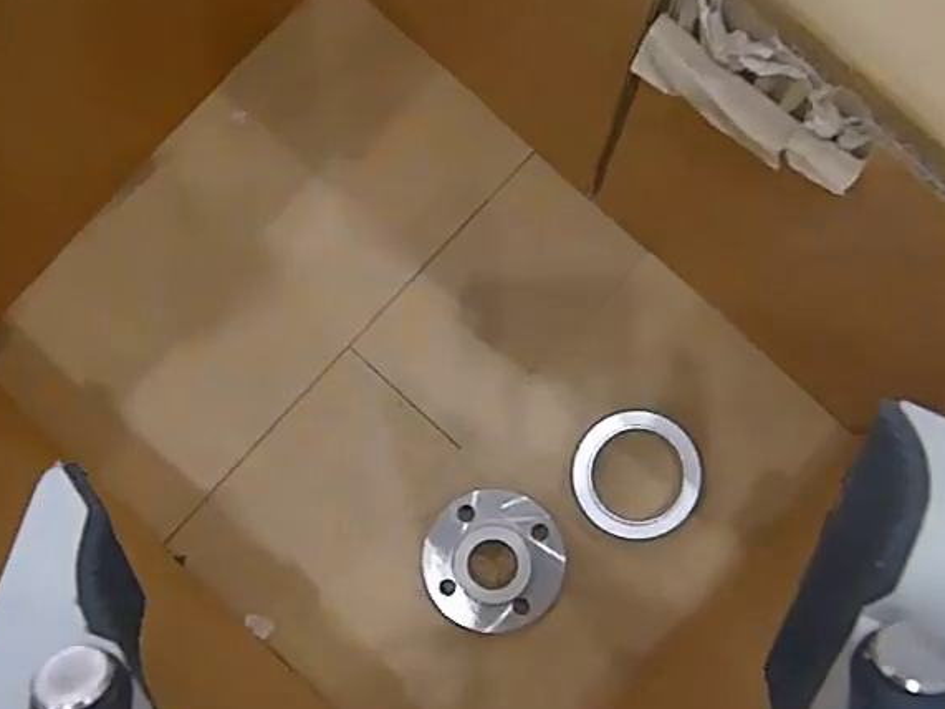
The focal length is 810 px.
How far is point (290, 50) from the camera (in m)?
0.334
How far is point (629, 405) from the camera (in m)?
0.327
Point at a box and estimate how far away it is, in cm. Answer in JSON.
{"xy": [244, 166], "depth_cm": 33.2}
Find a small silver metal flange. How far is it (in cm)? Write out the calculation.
Pixel: (494, 549)
Opposite edges: (475, 631), (510, 491)
Size in the image = sqrt((510 - 475)**2 + (631 - 491)**2) = 144 px
Real size ~ 5.5 cm
Distance = focal length * real size / size in the image = 810 * 5.5 / 144 = 30.9 cm
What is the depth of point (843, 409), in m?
0.310
